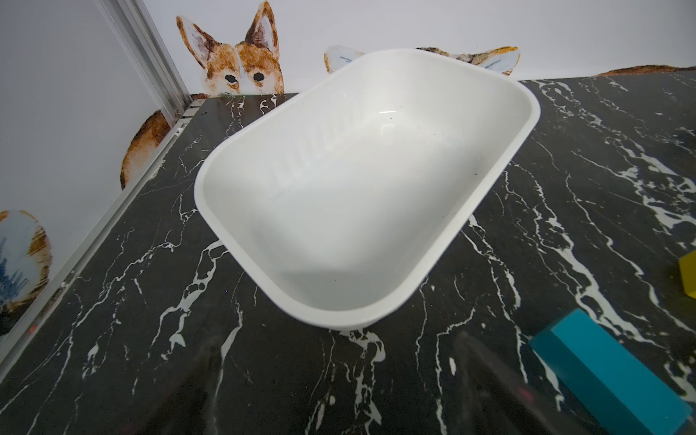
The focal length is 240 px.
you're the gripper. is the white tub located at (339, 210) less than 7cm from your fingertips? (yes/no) no
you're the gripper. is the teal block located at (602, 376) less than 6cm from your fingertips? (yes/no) no
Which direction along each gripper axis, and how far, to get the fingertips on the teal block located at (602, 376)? 12.0cm to the right, 2.6cm down and 0.5cm forward
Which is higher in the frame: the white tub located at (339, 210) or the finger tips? the white tub located at (339, 210)
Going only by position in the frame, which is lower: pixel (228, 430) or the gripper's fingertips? pixel (228, 430)
